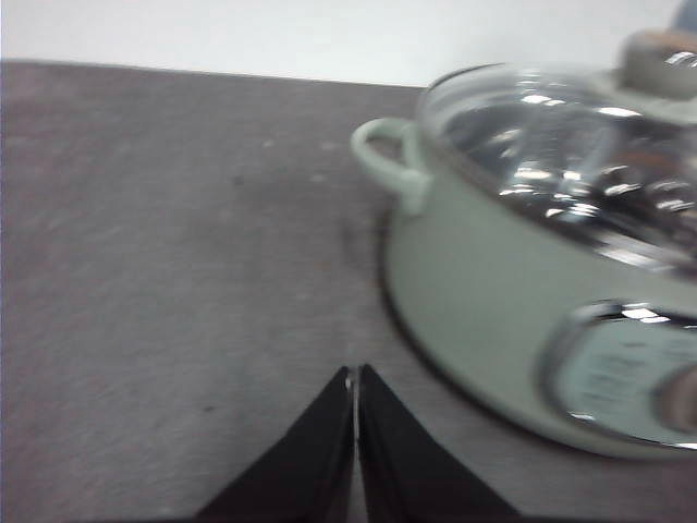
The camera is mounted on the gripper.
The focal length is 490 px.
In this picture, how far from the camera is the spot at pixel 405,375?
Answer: Around 315 mm.
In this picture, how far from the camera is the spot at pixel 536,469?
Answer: Around 274 mm.
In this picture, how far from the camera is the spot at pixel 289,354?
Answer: Around 319 mm.
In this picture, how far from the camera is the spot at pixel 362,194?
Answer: Around 488 mm.
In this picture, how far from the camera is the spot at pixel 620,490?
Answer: Around 269 mm.
